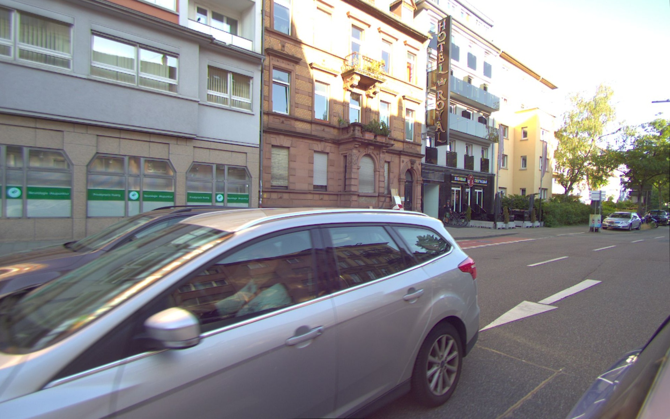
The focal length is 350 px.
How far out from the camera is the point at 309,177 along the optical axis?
61.4 ft

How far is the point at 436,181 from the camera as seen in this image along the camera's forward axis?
2601 cm

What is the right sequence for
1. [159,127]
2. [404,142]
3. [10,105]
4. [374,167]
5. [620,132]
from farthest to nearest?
[620,132] > [404,142] > [374,167] > [159,127] > [10,105]

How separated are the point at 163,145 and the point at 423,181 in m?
17.4

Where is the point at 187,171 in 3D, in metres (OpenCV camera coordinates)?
(-6.28, -1.41, 15.21)

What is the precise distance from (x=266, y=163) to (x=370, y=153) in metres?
6.42

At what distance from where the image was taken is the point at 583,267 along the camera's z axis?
28.8ft

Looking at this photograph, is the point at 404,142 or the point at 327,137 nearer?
the point at 327,137

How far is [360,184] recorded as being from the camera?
785 inches

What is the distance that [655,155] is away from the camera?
29.2m

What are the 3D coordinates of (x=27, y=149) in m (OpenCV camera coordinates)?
(-10.00, -1.77, 11.44)

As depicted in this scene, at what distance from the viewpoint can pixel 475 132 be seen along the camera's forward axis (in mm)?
28103

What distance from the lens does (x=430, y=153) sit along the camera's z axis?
25503 millimetres

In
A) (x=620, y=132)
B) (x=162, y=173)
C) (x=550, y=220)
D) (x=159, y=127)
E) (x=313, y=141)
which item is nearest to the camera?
(x=159, y=127)

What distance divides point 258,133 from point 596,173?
31934 millimetres

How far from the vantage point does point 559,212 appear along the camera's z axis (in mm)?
30034

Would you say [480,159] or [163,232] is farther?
[480,159]

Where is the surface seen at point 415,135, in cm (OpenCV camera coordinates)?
(601, -479, 2458)

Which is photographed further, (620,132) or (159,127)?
(620,132)

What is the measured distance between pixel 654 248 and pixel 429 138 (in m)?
15.5

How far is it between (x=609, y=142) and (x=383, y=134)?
98.7 ft

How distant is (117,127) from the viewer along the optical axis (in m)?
13.0

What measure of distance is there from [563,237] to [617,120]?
929 inches
